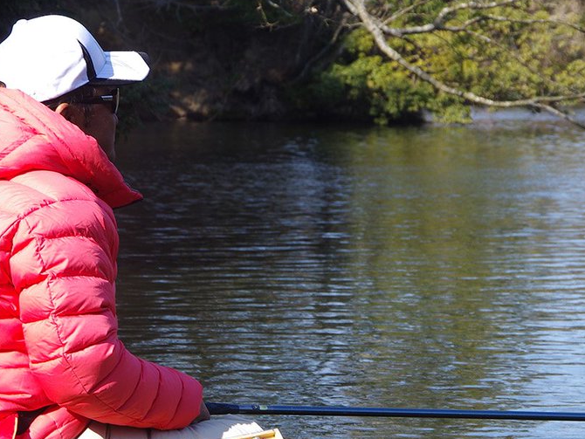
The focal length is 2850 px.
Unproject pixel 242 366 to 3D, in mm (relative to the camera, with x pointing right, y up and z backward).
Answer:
(-339, -996, -19259)

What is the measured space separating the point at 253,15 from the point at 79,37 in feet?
227

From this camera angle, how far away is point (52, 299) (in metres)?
7.35

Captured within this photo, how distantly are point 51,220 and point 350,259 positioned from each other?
23.3 m

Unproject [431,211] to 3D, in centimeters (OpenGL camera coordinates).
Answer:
(196, 11, -4018)

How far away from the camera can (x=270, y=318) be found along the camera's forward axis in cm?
2312

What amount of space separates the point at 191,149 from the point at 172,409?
183 ft

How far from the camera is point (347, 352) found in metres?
20.5

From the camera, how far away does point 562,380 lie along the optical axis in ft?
60.5

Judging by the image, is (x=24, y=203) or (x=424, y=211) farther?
(x=424, y=211)

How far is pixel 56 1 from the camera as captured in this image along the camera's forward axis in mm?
31842

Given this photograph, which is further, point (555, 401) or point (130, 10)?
point (130, 10)

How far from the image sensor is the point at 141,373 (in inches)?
309

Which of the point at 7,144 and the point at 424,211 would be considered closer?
the point at 7,144

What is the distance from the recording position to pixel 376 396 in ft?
57.9

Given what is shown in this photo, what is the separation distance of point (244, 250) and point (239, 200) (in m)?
11.2

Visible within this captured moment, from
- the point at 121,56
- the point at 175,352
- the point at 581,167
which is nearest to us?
the point at 121,56

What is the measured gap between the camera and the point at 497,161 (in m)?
59.4

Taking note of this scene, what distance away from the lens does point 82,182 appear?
795 centimetres

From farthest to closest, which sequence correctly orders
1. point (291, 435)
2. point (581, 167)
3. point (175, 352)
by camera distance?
point (581, 167) > point (175, 352) > point (291, 435)

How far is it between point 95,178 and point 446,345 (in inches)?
520

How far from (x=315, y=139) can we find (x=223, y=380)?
185 feet

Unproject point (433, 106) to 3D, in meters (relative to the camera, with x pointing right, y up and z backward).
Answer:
(3.94, 3.15, -79.77)
